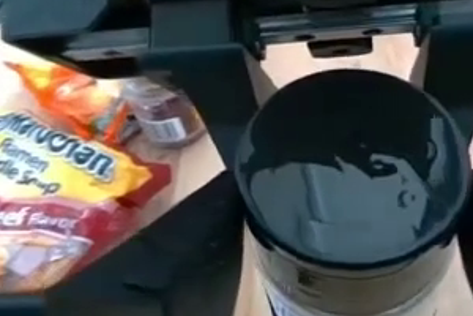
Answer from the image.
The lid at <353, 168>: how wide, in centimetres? 4.3 cm
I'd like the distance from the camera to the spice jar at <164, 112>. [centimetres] 28.1 cm
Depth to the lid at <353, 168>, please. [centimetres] 9.5 cm
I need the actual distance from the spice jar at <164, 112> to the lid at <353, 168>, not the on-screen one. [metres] 0.204 m
